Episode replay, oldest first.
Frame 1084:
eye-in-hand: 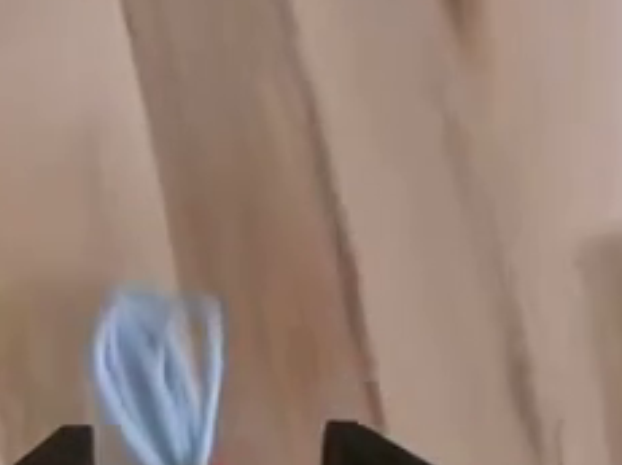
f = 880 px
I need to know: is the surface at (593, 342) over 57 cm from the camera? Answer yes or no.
No
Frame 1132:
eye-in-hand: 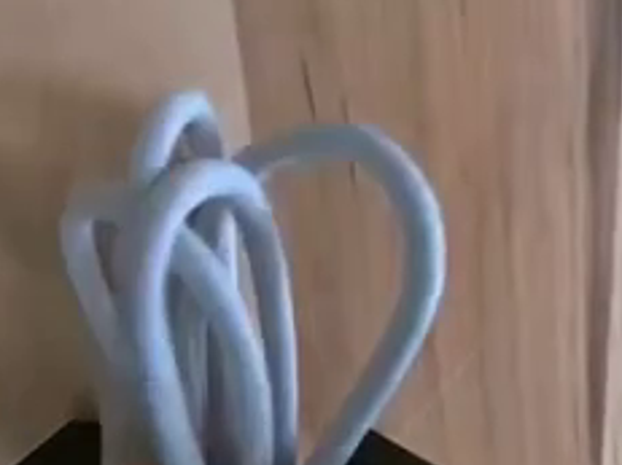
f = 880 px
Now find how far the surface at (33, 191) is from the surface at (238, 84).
About 2.5 cm
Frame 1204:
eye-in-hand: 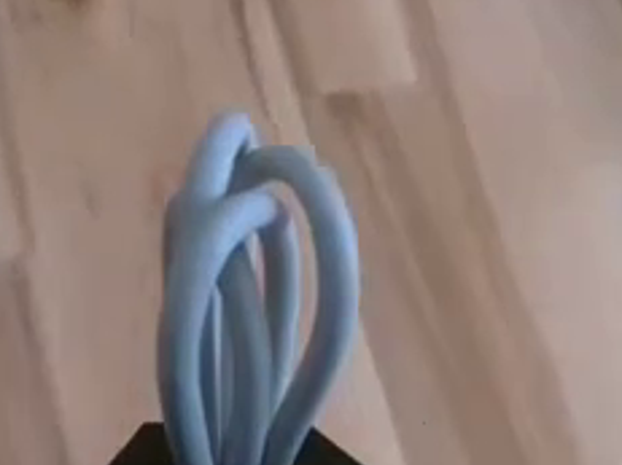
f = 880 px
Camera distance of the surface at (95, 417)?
About 22.8 cm
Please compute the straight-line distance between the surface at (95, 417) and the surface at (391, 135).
About 13.6 cm
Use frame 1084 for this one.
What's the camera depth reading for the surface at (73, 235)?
About 22.3 cm
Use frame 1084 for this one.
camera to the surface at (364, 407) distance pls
About 23.2 cm
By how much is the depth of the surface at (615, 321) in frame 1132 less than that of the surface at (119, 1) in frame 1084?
10.3 cm
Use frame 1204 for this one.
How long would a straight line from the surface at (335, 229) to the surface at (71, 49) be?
About 20.8 cm
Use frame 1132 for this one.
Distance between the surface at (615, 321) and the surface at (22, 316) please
About 7.6 cm
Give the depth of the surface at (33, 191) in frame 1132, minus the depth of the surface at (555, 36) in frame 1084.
-14.7 cm
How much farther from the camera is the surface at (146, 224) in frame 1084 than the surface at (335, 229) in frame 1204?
12.9 cm
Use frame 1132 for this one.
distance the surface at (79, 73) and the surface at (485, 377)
About 6.6 cm
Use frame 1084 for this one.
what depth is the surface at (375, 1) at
About 23.4 cm
